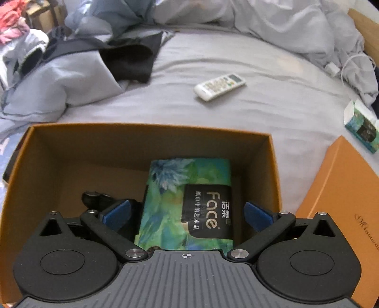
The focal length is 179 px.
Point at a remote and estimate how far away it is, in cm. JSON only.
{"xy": [219, 86], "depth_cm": 33.6}
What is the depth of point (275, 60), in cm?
44.6
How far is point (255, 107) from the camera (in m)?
0.328
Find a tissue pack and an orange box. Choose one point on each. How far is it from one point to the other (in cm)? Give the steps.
Tissue pack: pixel (187, 189), depth ≈ 18.0 cm
Orange box: pixel (151, 130), depth ≈ 16.4 cm
Gap across the image ≈ 6.7 cm
Depth gap = 18.0 - 16.4 = 1.6 cm
Total distance = √(gap across the image² + depth gap²) = √(6.7² + 1.6²) = 6.9 cm
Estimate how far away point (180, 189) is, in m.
0.181
